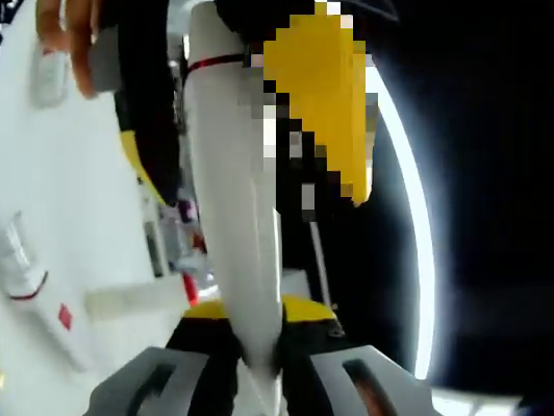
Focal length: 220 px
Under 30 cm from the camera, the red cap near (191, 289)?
Yes
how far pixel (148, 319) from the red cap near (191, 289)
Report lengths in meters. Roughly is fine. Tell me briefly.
The actual distance between pixel (148, 319) and the red cap near (191, 289) is close to 0.43 m.
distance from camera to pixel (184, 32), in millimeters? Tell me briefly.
Pixel (184, 32) is at a depth of 3038 mm.
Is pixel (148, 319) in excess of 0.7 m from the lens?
No
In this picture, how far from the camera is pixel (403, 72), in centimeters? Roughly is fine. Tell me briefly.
In camera coordinates, pixel (403, 72) has a depth of 168 cm.
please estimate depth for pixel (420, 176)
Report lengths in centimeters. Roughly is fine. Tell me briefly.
From the lens, pixel (420, 176) is about 148 cm away.
